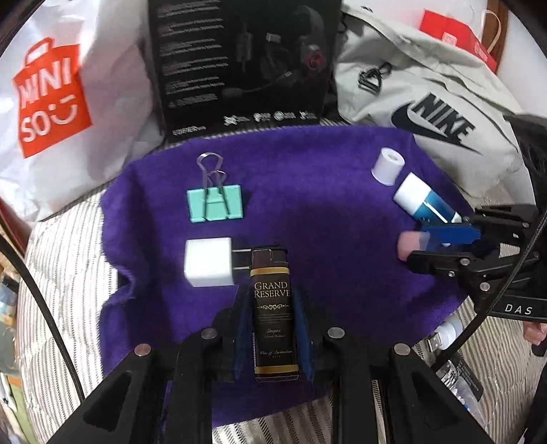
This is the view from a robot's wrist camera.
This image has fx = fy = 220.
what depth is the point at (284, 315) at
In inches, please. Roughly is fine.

4 inches

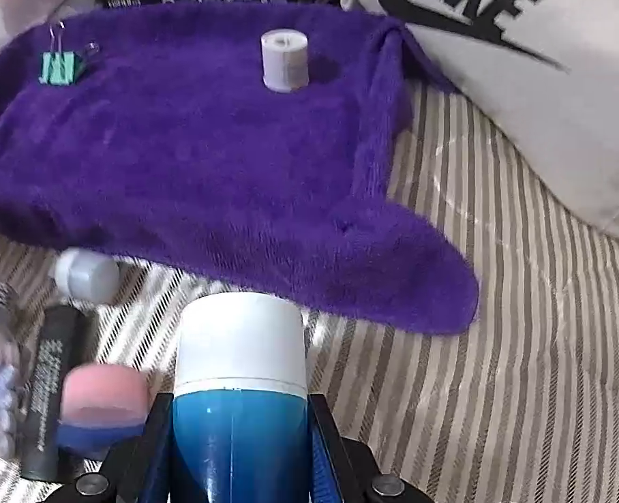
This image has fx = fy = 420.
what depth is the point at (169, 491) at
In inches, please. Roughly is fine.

3 inches

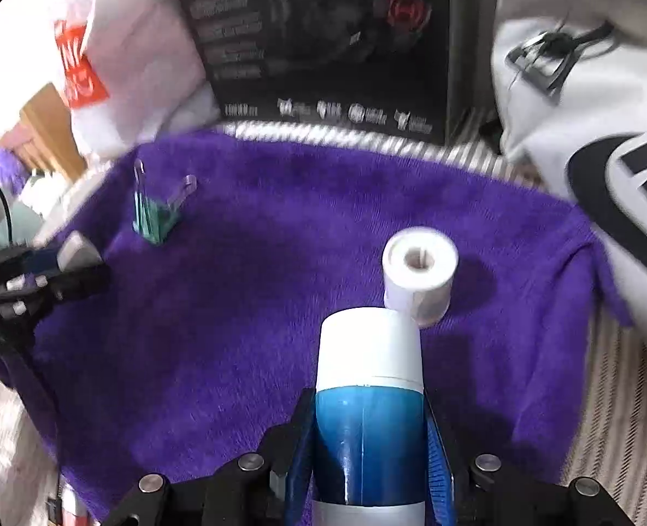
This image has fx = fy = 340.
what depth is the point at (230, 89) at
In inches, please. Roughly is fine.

10 inches

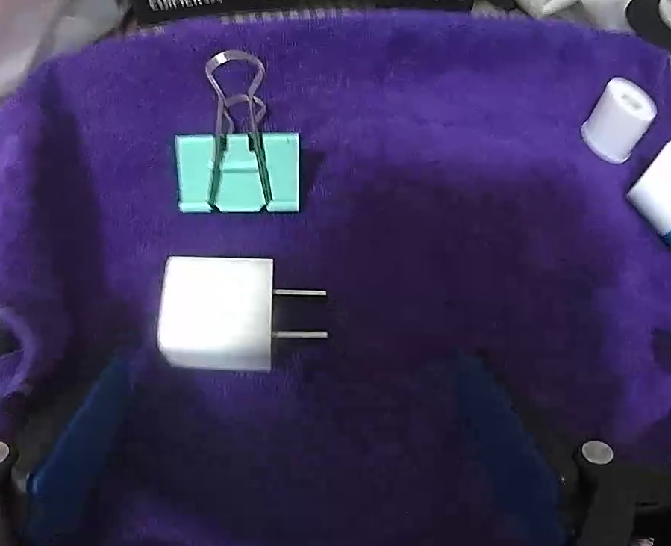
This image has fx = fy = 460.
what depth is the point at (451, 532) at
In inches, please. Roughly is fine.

4 inches

